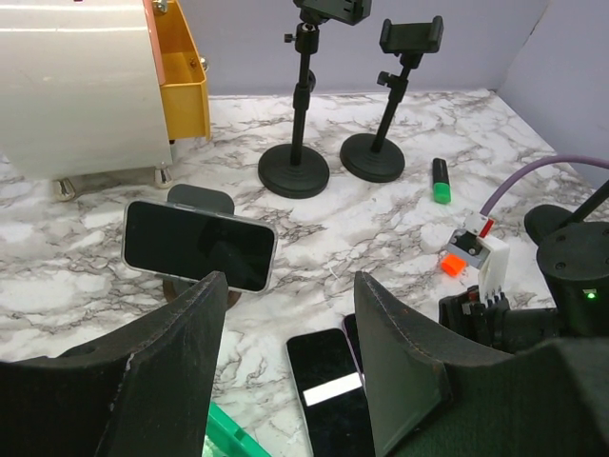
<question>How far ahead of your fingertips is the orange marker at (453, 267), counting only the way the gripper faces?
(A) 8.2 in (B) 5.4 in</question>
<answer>(A)</answer>
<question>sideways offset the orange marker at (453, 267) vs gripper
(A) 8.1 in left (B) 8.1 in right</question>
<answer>(B)</answer>
